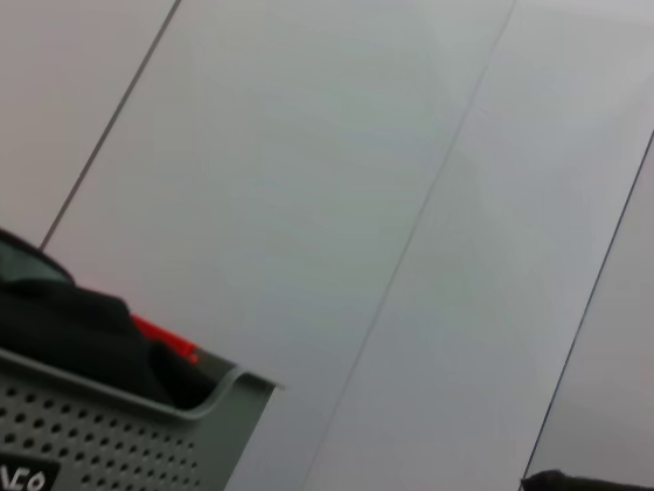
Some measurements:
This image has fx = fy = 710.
How far back from the lens is the black label?
=> 346 millimeters
Depth reading at the storage box seen at (x=109, y=445)?
=> 383 millimeters
Which is farther away in this picture, the surface at (x=324, y=401) or the surface at (x=529, y=118)?
=> The surface at (x=529, y=118)
How far from the surface at (x=355, y=381) is the surface at (x=42, y=395)?
=> 528 millimeters
